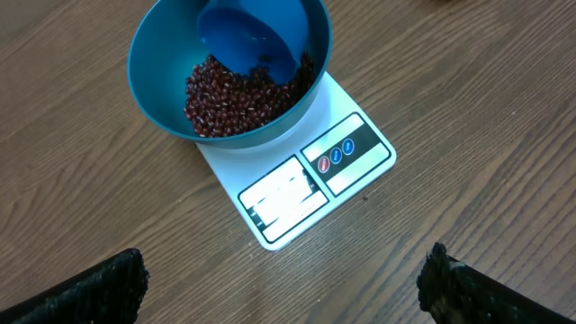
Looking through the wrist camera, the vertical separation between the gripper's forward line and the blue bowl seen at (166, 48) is 5 centimeters up.
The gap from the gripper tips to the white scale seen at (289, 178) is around 18 centimeters.
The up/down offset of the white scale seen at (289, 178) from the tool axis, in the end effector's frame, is 6 centimeters down.
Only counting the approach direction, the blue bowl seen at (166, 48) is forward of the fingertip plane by 22 centimeters.
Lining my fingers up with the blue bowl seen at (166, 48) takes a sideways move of 11 centimeters left.
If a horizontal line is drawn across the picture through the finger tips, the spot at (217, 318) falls below it.
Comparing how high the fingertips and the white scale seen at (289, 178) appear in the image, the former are lower.
